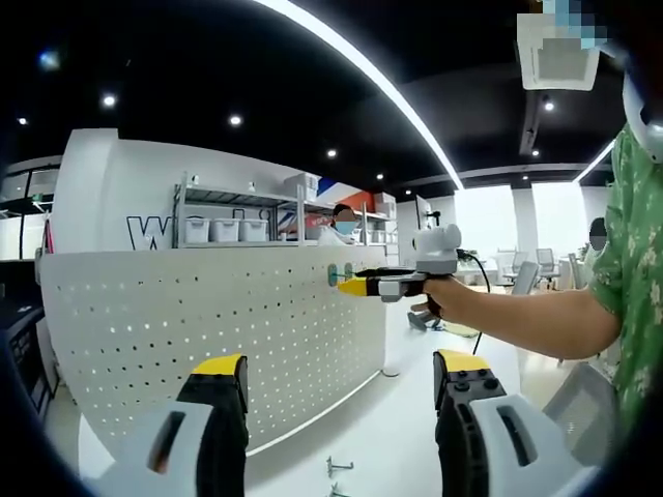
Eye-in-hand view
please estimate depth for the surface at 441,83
~173.8 cm

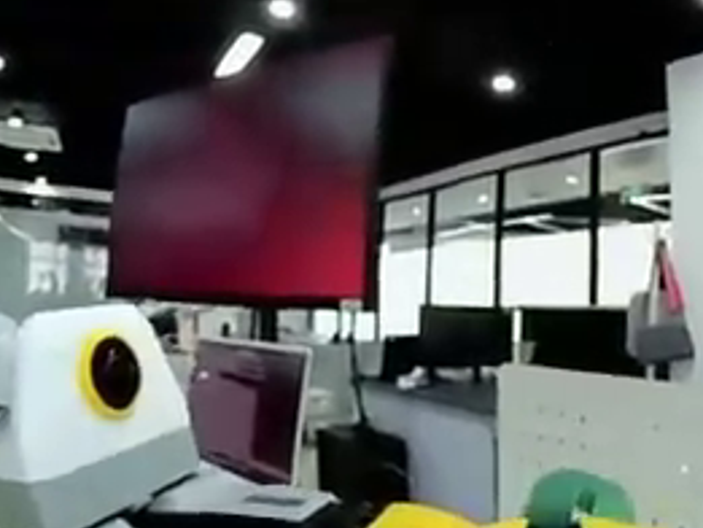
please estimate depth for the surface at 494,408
~226.8 cm

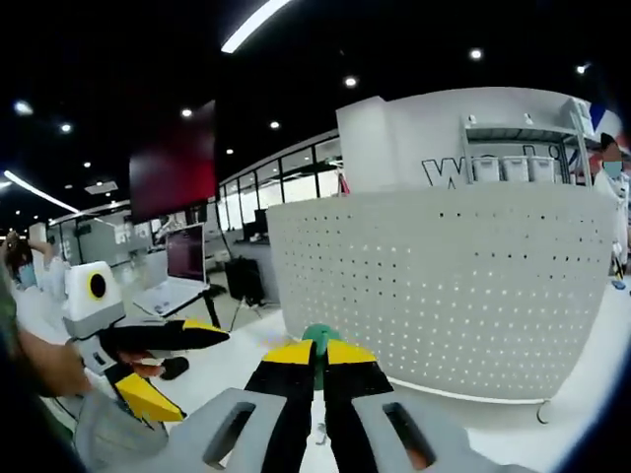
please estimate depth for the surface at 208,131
~52.2 cm

